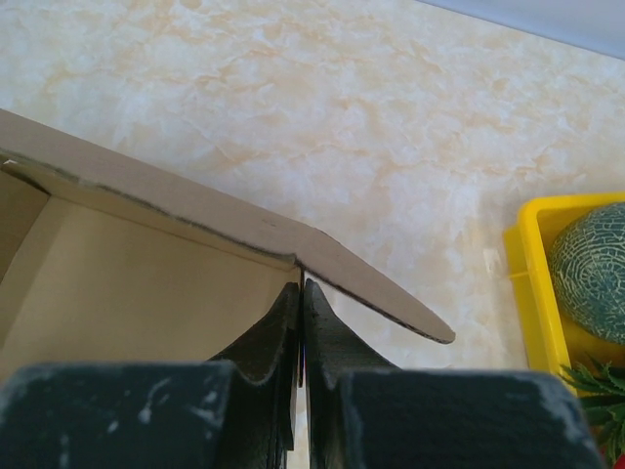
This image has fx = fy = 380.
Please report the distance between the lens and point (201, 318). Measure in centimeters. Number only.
35
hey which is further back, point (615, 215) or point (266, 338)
point (615, 215)
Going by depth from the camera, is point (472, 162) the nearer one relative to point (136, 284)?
no
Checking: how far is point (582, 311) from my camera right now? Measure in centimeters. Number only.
31
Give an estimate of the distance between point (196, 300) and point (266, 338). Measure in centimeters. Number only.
28
